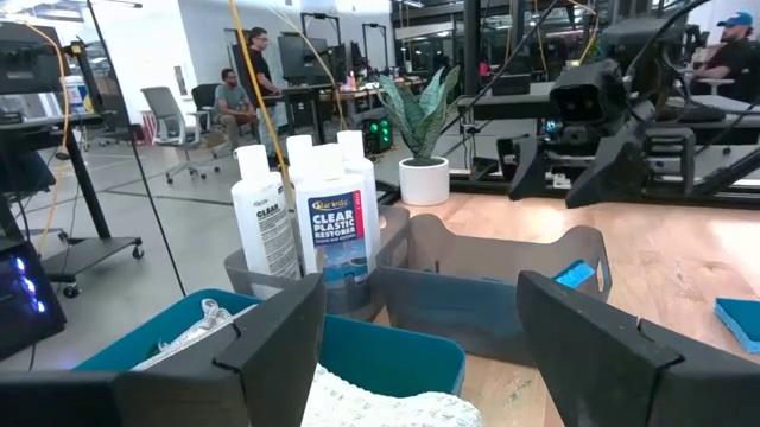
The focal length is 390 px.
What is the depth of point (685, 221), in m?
0.561
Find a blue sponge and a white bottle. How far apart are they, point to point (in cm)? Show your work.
Blue sponge: pixel (738, 312), depth ≈ 34.8 cm
White bottle: pixel (259, 201), depth ≈ 35.9 cm
Gap in the image plane ≈ 45.1 cm
Depth gap = 35.9 - 34.8 = 1.1 cm
Straight-line distance = sqrt(gap in the image plane^2 + depth gap^2) = sqrt(45.1^2 + 1.1^2) = 45.1 cm
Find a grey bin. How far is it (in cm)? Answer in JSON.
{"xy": [444, 276], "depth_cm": 31.1}
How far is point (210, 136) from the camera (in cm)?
460.4
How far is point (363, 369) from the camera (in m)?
0.293
